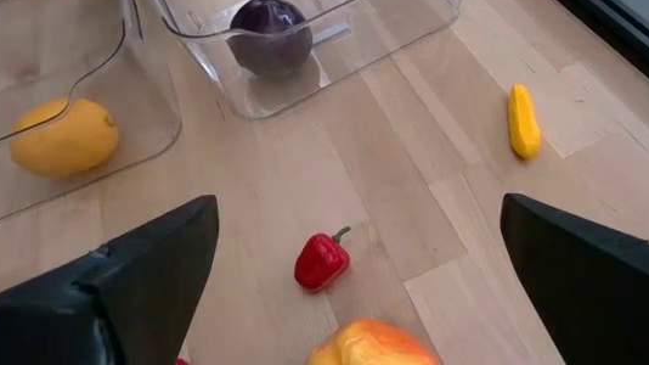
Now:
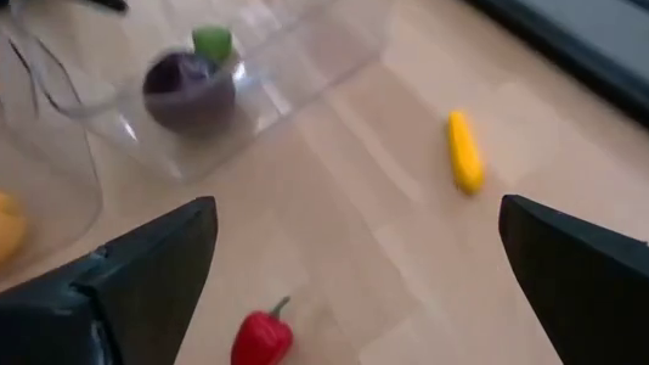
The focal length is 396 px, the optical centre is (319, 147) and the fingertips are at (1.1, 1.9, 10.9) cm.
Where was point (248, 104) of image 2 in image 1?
[321, 55]
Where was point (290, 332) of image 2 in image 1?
[347, 256]
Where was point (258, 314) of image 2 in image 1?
[322, 236]
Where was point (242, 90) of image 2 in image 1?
[317, 43]
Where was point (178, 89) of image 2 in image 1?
[263, 32]
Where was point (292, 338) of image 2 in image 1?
[348, 262]
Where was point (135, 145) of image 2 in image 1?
[216, 79]
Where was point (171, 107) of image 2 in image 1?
[253, 50]
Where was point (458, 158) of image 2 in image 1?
[517, 129]
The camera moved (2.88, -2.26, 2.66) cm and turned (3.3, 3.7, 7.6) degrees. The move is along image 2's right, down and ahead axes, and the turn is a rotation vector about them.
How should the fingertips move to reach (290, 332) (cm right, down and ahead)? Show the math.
Same point in image 1: (347, 256)
Lens distortion: small
With the camera's turn undone = (347, 256) rotated by (-3.3, -3.7, -7.6) degrees = (338, 277)
Disparity in y = 277 - 332 = -55 px
Pixels from centre = 277 - 147 = 130 px
Depth = (focal length * move down - pixels from centre * move ahead) / disparity = (396 * (-2.26) - 130 * 2.66) / (-55) = (-894.96 - 345.8) / (-55) = -1240.76 / (-55) = 22.6 cm
Right of the camera = (x - centre x) * depth / focal length = (290 - 319) * 22.6 / 396 = -1.7 cm
Down from the camera = (y - centre y) * depth / focal length = (332 - 147) * 22.6 / 396 = 10.6 cm
From the fingertips = (right, down, depth) - fingertips = (-1.7, 10.6, 22.6) - (1.1, 1.9, 10.9) = (-2.8, 8.7, 11.7) cm
Between the fingers? no
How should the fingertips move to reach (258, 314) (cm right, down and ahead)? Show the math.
Same point in image 1: (322, 236)
Lens distortion: small
With the camera's turn undone = (322, 236) rotated by (-3.3, -3.7, -7.6) degrees = (310, 261)
Disparity in y = 261 - 314 = -53 px
Pixels from centre = 261 - 147 = 114 px
Depth = (focal length * move down - pixels from centre * move ahead) / disparity = (396 * (-2.26) - 114 * 2.66) / (-53) = (-894.96 - 303.24) / (-53) = -1198.2 / (-53) = 22.6 cm
Right of the camera = (x - centre x) * depth / focal length = (258 - 319) * 22.6 / 396 = -3.5 cm
Down from the camera = (y - centre y) * depth / focal length = (314 - 147) * 22.6 / 396 = 9.5 cm
From the fingertips = (right, down, depth) - fingertips = (-3.5, 9.5, 22.6) - (1.1, 1.9, 10.9) = (-4.6, 7.6, 11.7) cm
Between the fingers? no
